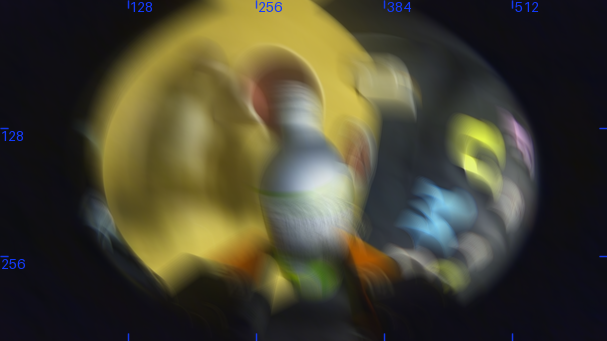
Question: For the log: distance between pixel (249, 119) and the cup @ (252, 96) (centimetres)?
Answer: 9.8cm

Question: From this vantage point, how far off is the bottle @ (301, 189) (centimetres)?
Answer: 7.6cm

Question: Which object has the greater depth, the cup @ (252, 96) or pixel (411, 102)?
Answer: pixel (411, 102)

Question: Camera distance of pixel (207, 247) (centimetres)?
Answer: 20.3cm

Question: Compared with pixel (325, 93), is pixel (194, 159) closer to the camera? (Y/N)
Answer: Y

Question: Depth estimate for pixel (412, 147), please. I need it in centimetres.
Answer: 56.3cm

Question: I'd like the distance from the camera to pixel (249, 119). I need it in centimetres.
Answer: 12.1cm

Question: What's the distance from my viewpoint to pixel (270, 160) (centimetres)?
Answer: 8.1cm

